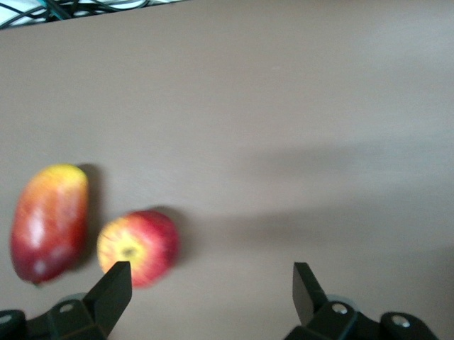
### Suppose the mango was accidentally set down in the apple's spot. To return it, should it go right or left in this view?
Left.

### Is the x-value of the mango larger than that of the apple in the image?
No.

